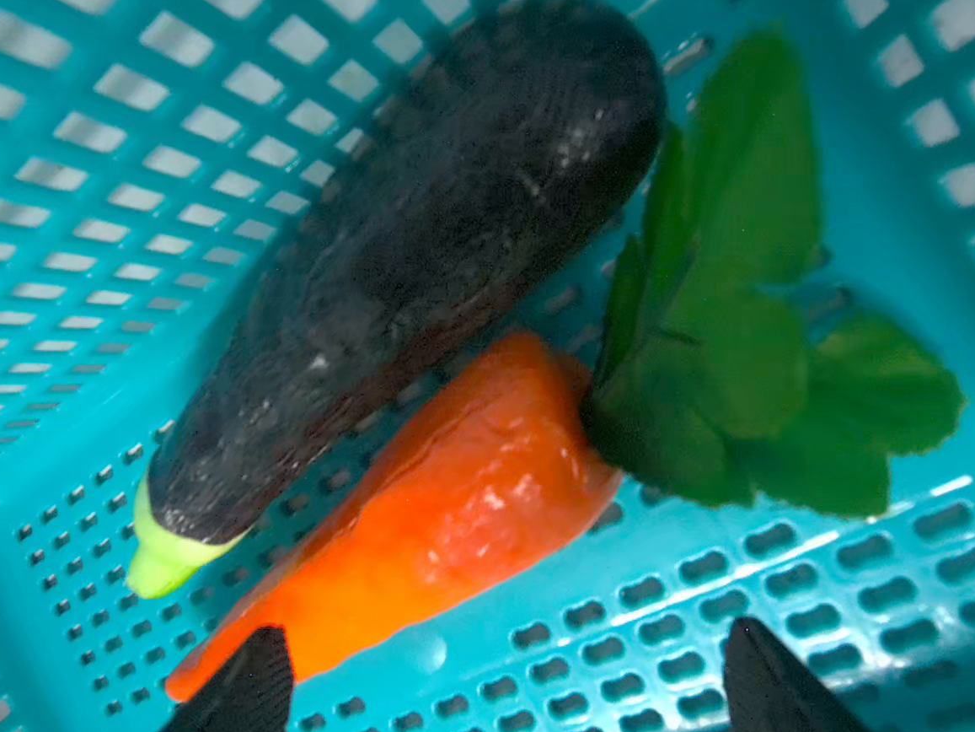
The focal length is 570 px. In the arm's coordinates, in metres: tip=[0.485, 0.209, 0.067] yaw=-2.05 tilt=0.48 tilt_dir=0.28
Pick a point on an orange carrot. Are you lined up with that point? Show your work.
Orange carrot: pixel (488, 483)
Where the gripper would land: (559, 526)
Gap right in the picture ≈ -0.005 m
Gap up in the picture ≈ 0.022 m
Picture right, in the arm's axes = (cos(yaw), sin(yaw)) = (cos(-2.05), sin(-2.05)) = (-0.461, -0.887)
Picture up, in the arm's axes = (-sin(yaw), cos(yaw)) = (0.887, -0.461)
Move = gap right × picture right + gap up × picture up = -0.005 × (-0.461, -0.887) + 0.022 × (0.887, -0.461) = (0.022, -0.006) m
Target = tip + move = (0.485, 0.209) + (0.022, -0.006) = (0.507, 0.203) m
Length of the move = √(0.022² + (-0.006)²) = 0.023 m
Lined up (within 0.02 m)? 0.023 ≥ 0.02, so no
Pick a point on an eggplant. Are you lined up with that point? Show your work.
Eggplant: pixel (516, 142)
Where the gripper would land: (559, 526)
Gap right in the picture ≈ 0.001 m
Gap up in the picture ≈ 0.077 m
Picture right, in the arm's axes = (cos(yaw), sin(yaw)) = (cos(-2.05), sin(-2.05)) = (-0.461, -0.887)
Picture up, in the arm's axes = (-sin(yaw), cos(yaw)) = (0.887, -0.461)
Move = gap right × picture right + gap up × picture up = 0.001 × (-0.461, -0.887) + 0.077 × (0.887, -0.461) = (0.068, -0.036) m
Target = tip + move = (0.485, 0.209) + (0.068, -0.036) = (0.553, 0.173) m
Length of the move = √(0.068² + (-0.036)²) = 0.077 m
Lined up (within 0.02 m)? 0.077 ≥ 0.02, so no
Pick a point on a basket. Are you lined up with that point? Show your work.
Basket: pixel (50, 26)
Where the gripper would land: (559, 526)
Gap right in the picture ≈ -0.049 m
Gap up in the picture ≈ 0.088 m
Picture right, in the arm's axes = (cos(yaw), sin(yaw)) = (cos(-2.05), sin(-2.05)) = (-0.461, -0.887)
Picture up, in the arm's axes = (-sin(yaw), cos(yaw)) = (0.887, -0.461)
Move = gap right × picture right + gap up × picture up = -0.049 × (-0.461, -0.887) + 0.088 × (0.887, -0.461) = (0.101, 0.003) m
Target = tip + move = (0.485, 0.209) + (0.101, 0.003) = (0.586, 0.212) m
Length of the move = √(0.101² + 0.003²) = 0.101 m
Lined up (within 0.02 m)? 0.101 ≥ 0.02, so no
